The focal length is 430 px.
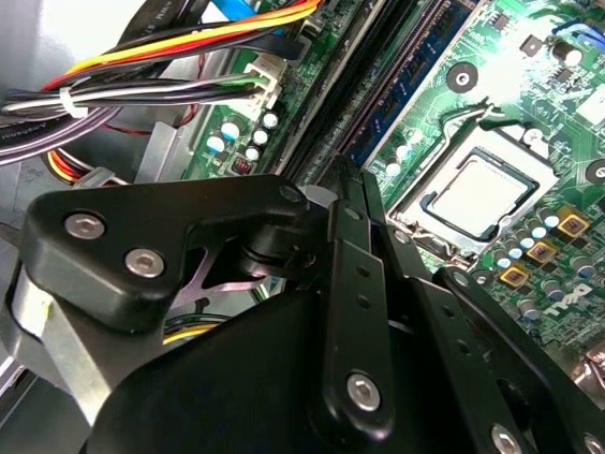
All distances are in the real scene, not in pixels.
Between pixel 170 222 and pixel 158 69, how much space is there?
2.56 inches

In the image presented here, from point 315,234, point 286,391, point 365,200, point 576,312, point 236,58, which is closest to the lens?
point 286,391

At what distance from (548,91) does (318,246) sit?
117 millimetres

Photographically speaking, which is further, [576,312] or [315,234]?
[576,312]

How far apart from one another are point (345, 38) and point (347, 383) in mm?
127

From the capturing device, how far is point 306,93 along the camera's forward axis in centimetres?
16.9

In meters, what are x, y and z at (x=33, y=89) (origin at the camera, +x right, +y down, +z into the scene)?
(-0.131, -0.067, 0.208)

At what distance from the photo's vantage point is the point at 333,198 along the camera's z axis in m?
0.14

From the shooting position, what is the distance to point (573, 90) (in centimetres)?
15.7

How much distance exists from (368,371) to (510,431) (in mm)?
26

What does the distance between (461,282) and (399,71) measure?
85mm

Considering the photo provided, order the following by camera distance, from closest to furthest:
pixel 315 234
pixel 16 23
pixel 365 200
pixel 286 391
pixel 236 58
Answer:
pixel 286 391 → pixel 315 234 → pixel 365 200 → pixel 236 58 → pixel 16 23

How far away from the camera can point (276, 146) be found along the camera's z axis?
17.9 cm

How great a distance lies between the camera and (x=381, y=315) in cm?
8.5

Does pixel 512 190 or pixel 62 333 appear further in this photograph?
pixel 512 190

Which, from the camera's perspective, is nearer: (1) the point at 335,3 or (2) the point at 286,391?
(2) the point at 286,391

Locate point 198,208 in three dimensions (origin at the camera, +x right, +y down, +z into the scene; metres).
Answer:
(-0.023, -0.004, 0.096)

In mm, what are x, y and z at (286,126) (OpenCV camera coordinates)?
(-6, -42, 175)

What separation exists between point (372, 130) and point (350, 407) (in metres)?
0.13

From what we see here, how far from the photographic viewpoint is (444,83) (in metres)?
0.16

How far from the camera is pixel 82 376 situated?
0.07 m

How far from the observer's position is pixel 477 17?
0.15m

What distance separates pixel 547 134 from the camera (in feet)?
0.55
